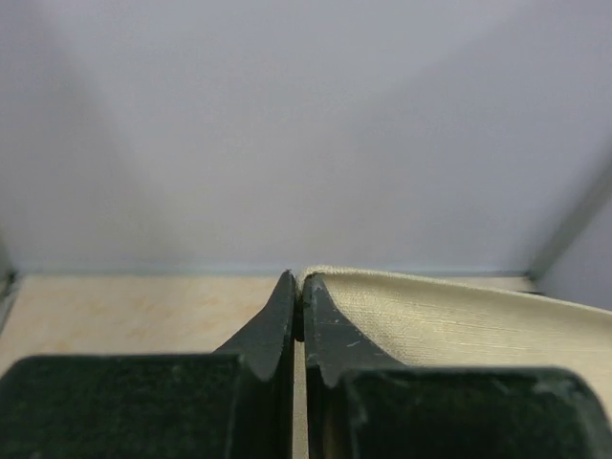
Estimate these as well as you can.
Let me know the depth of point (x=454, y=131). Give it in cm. around 74.3 cm
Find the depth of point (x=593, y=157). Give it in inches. around 33.4 in
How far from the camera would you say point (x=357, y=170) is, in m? around 0.764 m
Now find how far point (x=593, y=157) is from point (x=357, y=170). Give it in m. around 0.508 m
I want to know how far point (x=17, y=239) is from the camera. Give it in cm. around 73.0 cm
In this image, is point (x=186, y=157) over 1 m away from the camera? no
